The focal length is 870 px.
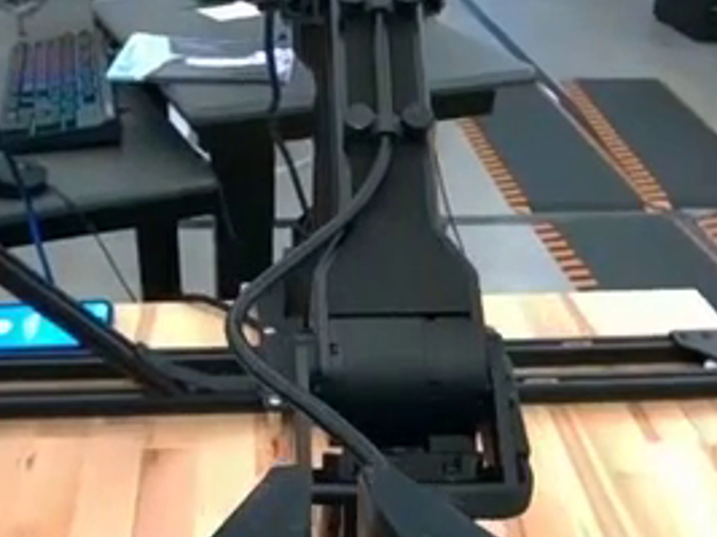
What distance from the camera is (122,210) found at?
3.141 feet

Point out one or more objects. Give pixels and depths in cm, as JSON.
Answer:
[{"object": "keyboard", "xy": [49, 89], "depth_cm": 114.9}]

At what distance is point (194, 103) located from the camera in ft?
3.260

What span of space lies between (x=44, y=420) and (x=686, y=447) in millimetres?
533

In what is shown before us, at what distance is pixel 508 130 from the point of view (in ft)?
12.220

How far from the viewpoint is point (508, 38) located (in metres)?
4.967

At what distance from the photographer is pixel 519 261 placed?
2.733m

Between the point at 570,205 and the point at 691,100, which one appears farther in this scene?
the point at 691,100

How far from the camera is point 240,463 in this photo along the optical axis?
67.8 centimetres

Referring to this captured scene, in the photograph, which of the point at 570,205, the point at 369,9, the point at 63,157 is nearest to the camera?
the point at 369,9

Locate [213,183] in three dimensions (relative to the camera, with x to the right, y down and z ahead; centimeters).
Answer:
(-16.8, -9.5, 99.5)

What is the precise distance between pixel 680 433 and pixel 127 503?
1.501 feet

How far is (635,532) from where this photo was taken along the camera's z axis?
0.644m

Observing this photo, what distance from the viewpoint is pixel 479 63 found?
1.174m

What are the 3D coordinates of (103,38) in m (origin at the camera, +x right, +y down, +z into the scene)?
(-0.394, -0.351, 1.335)

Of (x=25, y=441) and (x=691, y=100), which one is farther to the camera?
(x=691, y=100)

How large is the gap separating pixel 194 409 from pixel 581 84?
12.680 feet

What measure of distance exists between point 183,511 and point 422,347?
377mm
